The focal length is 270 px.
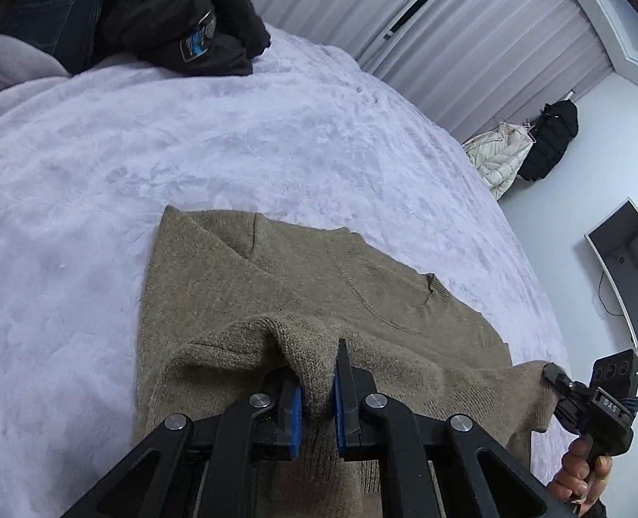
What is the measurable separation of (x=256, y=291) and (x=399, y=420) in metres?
0.14

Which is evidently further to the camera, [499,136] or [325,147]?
[499,136]

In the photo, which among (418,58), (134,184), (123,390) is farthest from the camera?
(418,58)

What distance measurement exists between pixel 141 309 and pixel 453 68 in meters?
1.94

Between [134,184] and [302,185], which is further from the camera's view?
[302,185]

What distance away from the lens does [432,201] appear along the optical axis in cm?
49.3

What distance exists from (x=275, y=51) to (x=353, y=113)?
0.37m

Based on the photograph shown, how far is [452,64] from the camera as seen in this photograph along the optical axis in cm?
125.9

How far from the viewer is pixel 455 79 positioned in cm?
132.9

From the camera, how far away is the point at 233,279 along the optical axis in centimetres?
18.0

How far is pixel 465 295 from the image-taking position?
0.37 metres

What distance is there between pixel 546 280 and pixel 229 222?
1.81 metres

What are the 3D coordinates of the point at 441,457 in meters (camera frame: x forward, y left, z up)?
(0.059, -0.036, -0.057)

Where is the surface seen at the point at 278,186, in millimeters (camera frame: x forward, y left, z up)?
(277, 42, 76)

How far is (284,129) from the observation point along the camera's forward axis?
0.35 m

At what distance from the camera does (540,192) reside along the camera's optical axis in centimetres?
146.5

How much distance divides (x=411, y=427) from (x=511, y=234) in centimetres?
103.5

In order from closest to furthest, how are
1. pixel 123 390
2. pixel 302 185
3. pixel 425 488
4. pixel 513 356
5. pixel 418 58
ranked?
pixel 425 488 → pixel 123 390 → pixel 302 185 → pixel 513 356 → pixel 418 58

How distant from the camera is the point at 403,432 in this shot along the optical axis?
0.199ft

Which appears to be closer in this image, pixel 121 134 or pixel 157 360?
pixel 157 360

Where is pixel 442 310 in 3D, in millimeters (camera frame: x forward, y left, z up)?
(310, -153, -62)

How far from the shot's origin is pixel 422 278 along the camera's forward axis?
0.33 meters

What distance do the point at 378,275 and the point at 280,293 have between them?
0.387ft
